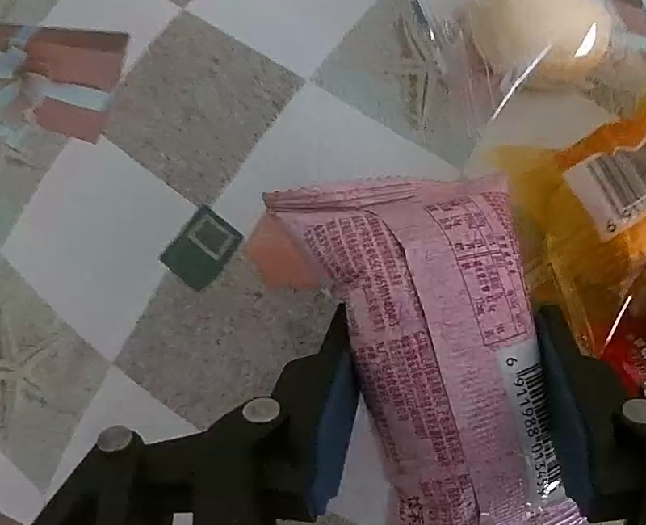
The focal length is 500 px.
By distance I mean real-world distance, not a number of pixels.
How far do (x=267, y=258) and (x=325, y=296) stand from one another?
0.023 metres

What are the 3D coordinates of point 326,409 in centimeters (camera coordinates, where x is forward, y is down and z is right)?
(8.6, 2.6, 0.0)

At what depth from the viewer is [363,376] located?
0.337 ft

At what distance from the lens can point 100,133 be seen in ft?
0.578

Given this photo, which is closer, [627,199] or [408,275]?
[408,275]

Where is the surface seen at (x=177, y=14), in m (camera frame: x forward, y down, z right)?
(0.186, -0.100, -0.067)

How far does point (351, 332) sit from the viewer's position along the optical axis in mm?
104

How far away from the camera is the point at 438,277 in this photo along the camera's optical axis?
0.100 m

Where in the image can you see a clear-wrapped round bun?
[540,24]

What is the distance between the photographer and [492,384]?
0.310 feet

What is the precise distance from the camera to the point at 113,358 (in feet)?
0.523

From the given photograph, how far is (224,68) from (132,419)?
132 millimetres

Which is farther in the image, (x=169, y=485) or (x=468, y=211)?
(x=468, y=211)

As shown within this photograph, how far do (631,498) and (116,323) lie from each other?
0.512ft

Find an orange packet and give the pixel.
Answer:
(640,186)

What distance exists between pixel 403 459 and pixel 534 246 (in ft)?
0.267

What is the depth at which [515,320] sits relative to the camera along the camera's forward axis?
99 millimetres

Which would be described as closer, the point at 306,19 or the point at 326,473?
the point at 326,473

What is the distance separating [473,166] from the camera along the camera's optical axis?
0.170 metres

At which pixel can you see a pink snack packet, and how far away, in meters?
(438, 339), 0.096 meters
